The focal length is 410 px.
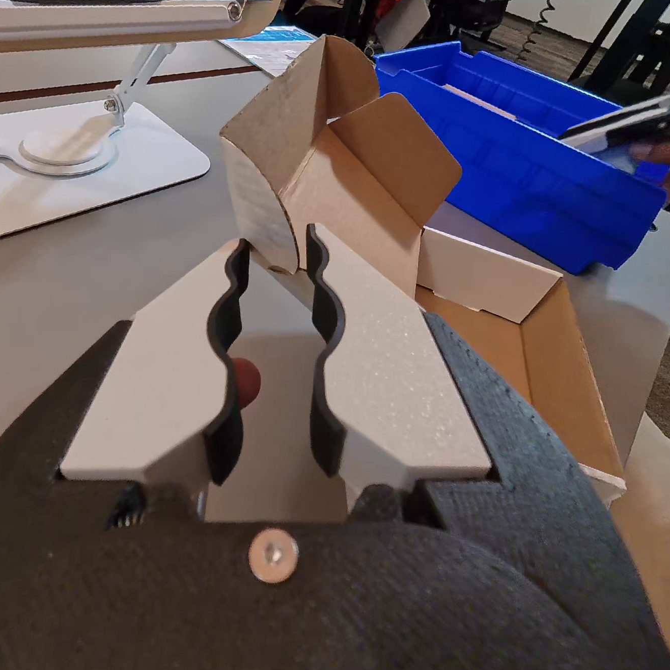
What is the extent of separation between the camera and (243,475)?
8.45 inches

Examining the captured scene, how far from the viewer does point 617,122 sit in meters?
0.37

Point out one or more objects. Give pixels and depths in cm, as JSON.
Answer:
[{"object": "bin", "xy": [531, 171], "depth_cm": 37.8}, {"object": "open white mailer box", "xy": [484, 279], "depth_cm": 32.5}, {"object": "white document stand", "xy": [47, 160], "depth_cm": 29.1}]

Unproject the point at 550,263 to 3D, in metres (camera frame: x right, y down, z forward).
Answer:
(0.205, -0.075, 0.424)

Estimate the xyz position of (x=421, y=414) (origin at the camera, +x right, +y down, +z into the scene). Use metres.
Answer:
(0.014, 0.013, 0.078)

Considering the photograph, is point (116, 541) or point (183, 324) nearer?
point (116, 541)

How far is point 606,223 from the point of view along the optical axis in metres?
0.37

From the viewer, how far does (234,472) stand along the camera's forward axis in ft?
0.70

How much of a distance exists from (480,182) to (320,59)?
0.822 feet

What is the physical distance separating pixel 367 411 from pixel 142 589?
0.04m

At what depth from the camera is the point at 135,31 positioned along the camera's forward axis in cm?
21.3

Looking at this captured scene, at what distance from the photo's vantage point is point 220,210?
0.33 meters

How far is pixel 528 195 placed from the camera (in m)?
0.40

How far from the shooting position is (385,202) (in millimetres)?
273

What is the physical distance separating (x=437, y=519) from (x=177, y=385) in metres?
0.05

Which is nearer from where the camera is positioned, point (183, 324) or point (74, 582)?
point (74, 582)

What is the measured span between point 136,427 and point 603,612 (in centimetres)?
6.8
